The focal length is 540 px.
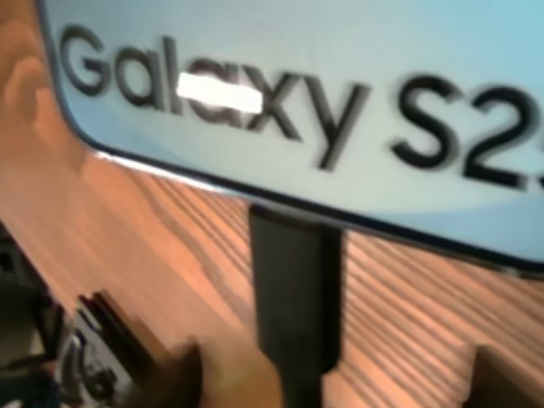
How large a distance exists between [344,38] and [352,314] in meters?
0.25

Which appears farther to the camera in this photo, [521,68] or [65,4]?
[65,4]

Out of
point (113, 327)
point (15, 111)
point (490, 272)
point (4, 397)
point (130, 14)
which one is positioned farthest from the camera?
point (4, 397)

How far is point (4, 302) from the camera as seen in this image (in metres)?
2.45

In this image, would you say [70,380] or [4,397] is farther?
[4,397]

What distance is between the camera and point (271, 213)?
0.214 feet

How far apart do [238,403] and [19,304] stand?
238.2cm

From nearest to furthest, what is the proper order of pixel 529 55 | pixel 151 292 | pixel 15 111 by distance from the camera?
pixel 529 55, pixel 151 292, pixel 15 111

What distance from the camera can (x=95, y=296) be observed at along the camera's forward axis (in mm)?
500

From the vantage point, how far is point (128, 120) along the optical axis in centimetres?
6.8

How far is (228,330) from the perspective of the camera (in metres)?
0.37

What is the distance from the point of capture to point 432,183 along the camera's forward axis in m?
0.05

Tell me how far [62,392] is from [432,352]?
363 mm

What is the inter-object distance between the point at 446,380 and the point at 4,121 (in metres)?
0.59

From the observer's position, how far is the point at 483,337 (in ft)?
0.75

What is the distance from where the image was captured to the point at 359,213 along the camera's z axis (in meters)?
0.05

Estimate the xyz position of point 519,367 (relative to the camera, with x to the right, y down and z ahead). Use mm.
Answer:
(104, 69, 218)

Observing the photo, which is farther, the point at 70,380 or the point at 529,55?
the point at 70,380

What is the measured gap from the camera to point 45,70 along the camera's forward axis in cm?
56.2

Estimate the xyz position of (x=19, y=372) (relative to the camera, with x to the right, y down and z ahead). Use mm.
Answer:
(-992, 665, 2305)

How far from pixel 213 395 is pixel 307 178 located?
359mm

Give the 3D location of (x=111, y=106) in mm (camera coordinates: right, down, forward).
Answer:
(-19, -12, 68)

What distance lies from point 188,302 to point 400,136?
1.202 feet
